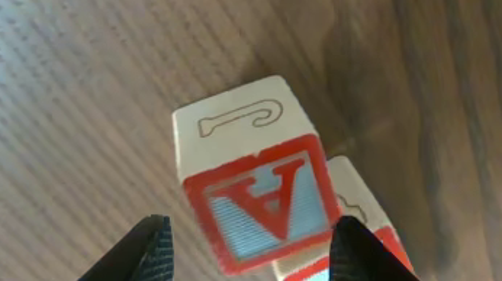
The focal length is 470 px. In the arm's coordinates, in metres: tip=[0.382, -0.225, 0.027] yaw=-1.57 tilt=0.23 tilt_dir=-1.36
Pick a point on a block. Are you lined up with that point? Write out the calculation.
Block: pixel (251, 165)
Spot straight below the gripper: (237, 221)
Error right in the picture ≈ 0.003 m
Error up in the picture ≈ 0.013 m
Picture right, in the arm's axes = (cos(yaw), sin(yaw)) = (cos(-1.57), sin(-1.57)) = (0.001, -1.000)
Picture up, in the arm's axes = (-sin(yaw), cos(yaw)) = (1.000, 0.001)
Move = error right * picture right + error up * picture up = 0.003 * (0.001, -1.000) + 0.013 * (1.000, 0.001) = (0.013, -0.003) m
Goal = tip + move = (0.382, -0.225) + (0.013, -0.003) = (0.395, -0.228) m
Distance to move = sqrt(0.013^2 + (-0.003)^2) = 0.013 m
Lined up (within 0.02 m)? 0.013 < 0.02, so yes
